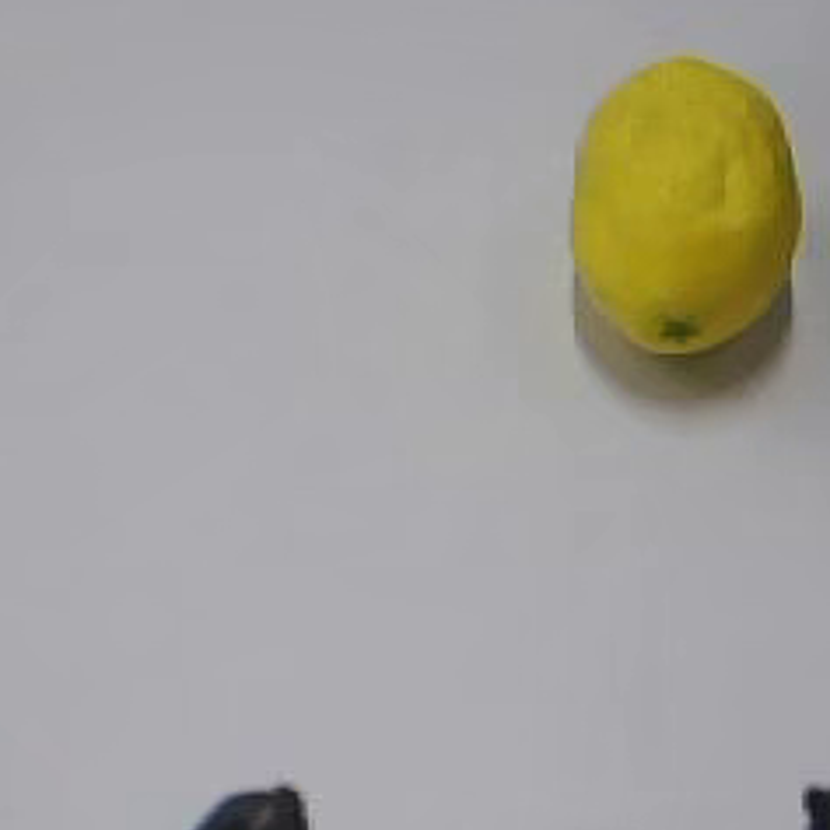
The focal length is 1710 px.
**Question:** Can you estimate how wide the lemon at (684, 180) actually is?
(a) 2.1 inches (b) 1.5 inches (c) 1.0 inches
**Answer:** (a) 2.1 inches

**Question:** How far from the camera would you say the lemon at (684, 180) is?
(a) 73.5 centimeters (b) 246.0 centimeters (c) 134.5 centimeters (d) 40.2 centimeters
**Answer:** (d) 40.2 centimeters

